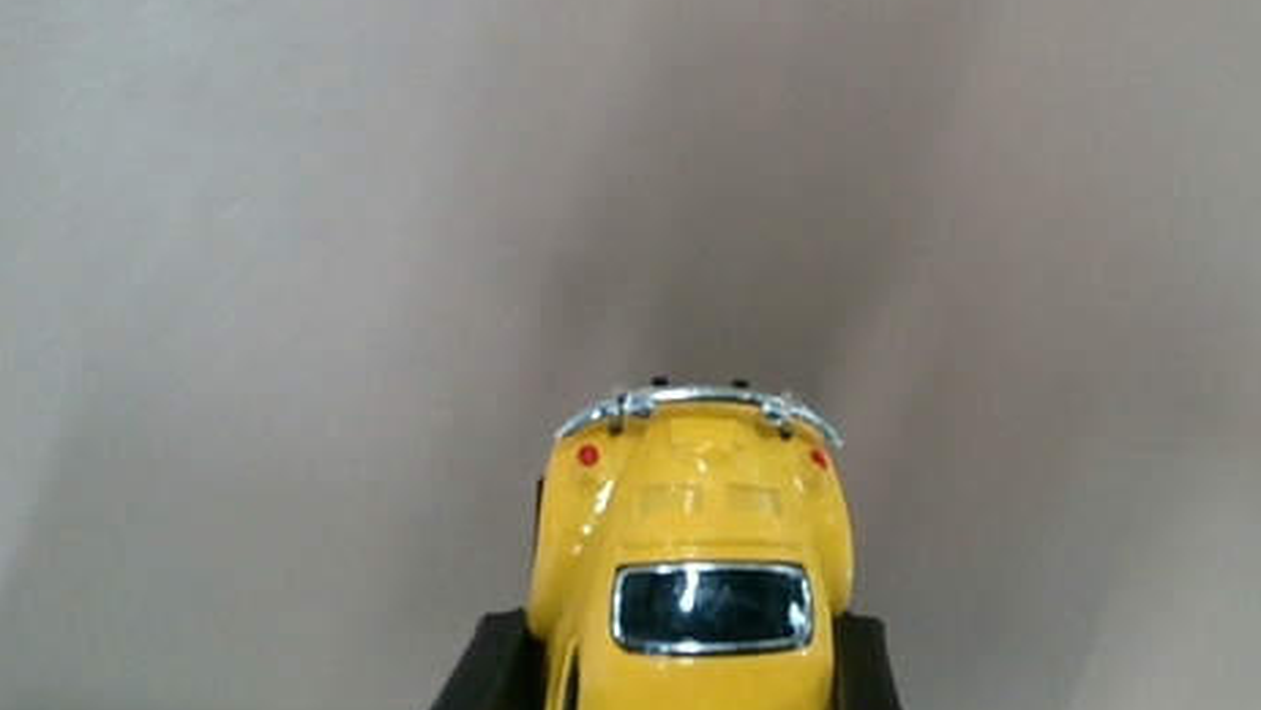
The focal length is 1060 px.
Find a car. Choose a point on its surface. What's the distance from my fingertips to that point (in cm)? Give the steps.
Where the fingertips would meet: pixel (679, 674), depth: about 16.4 cm
Car: pixel (691, 561), depth: about 13.4 cm
Ahead = object depth - fingertip depth = 13.4 - 16.4 = -3.0 cm
Right of the fingertips: about 0.4 cm
Down from the fingertips: about -2.6 cm
Total distance = sqrt(ahead^2 + right^2 + down^2) = sqrt((-3.0)^2 + 0.4^2 + (-2.6)^2) = 4.0 cm
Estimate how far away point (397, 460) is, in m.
0.29
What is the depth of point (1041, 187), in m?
0.32
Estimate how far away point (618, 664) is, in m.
0.13
